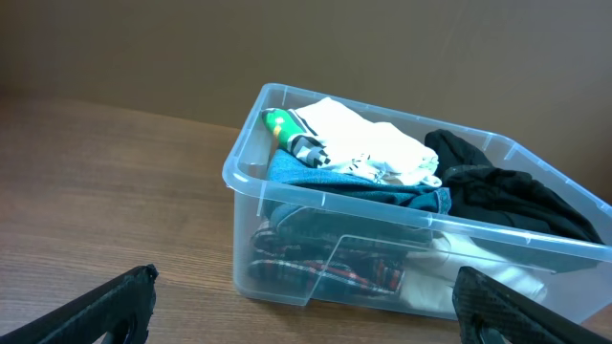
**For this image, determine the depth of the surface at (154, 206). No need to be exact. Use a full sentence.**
The range from the camera to the surface at (154, 206) is 14 in.

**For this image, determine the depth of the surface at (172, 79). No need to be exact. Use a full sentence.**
The range from the camera to the surface at (172, 79) is 22 in.

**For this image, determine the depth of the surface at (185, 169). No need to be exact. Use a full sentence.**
The range from the camera to the surface at (185, 169) is 18 in.

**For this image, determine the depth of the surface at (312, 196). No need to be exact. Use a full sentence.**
The range from the camera to the surface at (312, 196) is 8 in.

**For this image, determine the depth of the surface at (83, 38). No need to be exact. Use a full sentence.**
The range from the camera to the surface at (83, 38) is 20 in.

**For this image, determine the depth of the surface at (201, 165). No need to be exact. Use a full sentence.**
The range from the camera to the surface at (201, 165) is 18 in.

